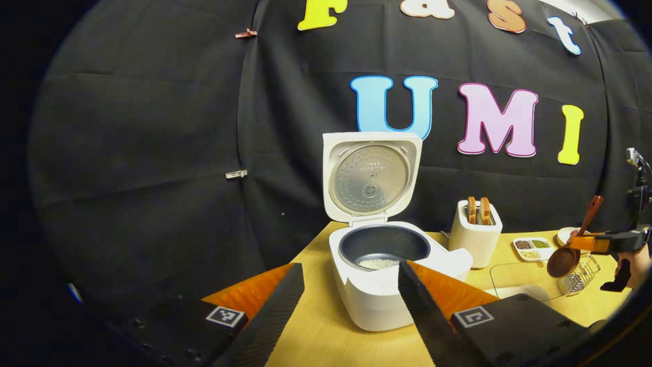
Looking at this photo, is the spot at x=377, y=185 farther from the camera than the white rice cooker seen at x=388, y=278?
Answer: yes
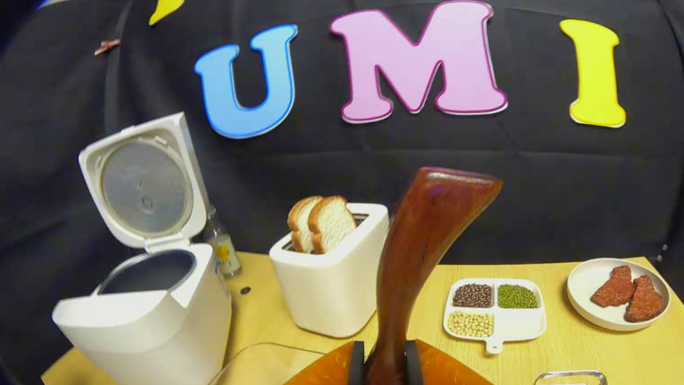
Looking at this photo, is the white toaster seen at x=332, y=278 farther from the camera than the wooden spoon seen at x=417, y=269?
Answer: yes
